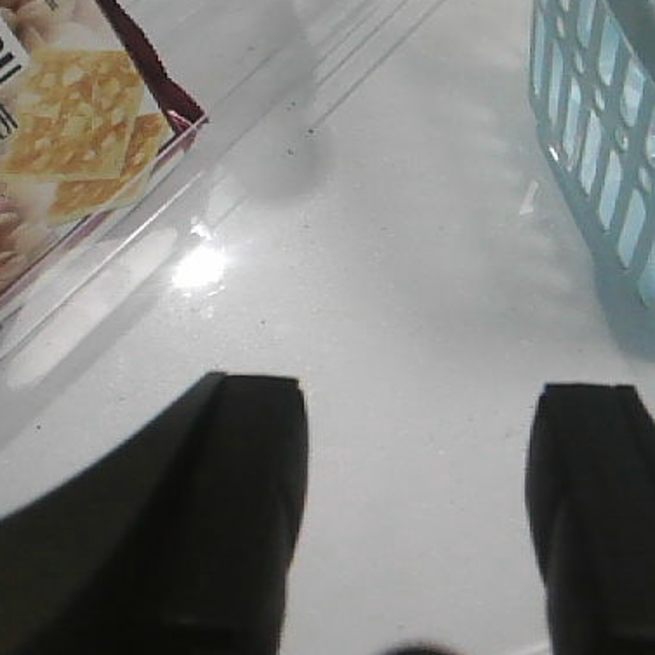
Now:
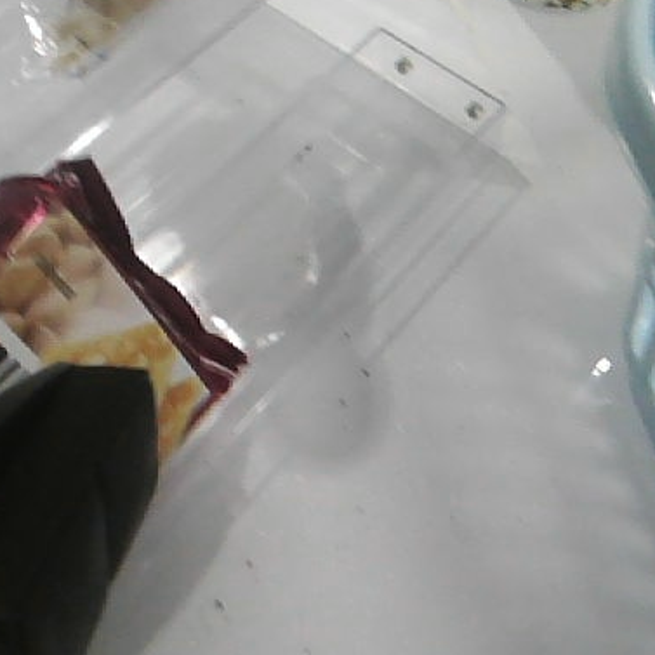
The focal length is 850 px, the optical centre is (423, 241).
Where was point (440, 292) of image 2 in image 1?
[375, 72]
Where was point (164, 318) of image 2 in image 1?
[133, 55]
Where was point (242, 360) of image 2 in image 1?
[201, 116]
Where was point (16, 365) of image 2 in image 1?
[10, 57]
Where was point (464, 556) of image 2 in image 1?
[395, 260]
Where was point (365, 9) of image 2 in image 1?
out of view
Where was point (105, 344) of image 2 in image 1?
[83, 60]
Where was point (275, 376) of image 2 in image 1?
[230, 138]
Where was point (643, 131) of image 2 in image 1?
out of view
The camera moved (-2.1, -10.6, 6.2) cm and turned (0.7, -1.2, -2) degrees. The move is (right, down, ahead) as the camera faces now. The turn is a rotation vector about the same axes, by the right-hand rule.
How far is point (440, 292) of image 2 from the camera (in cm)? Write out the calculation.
Match in image 1: (375, 72)
Lens distortion: small
With the camera's turn undone = (375, 72) rotated by (-0.7, 1.2, 2) degrees = (399, 82)
Disparity in y = 82 - 292 = -210 px
Pixels from centre = 82 - 241 = -159 px
Depth = (focal length * move down - pixels from centre * move ahead) / disparity = (850 * (-10.6) - (-159) * 6.2) / (-210) = (-9010 - (-985.8)) / (-210) = -8024.2 / (-210) = 38.2 cm
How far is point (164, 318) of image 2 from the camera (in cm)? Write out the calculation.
Match in image 1: (133, 55)
Lens distortion: small
With the camera's turn undone = (133, 55) rotated by (-0.7, 1.2, 2) degrees = (160, 57)
Disparity in y = 57 - 318 = -261 px
Pixels from centre = 57 - 241 = -184 px
Depth = (focal length * move down - pixels from centre * move ahead) / disparity = (850 * (-10.6) - (-184) * 6.2) / (-261) = (-9010 - (-1140.8)) / (-261) = -7869.2 / (-261) = 30.2 cm
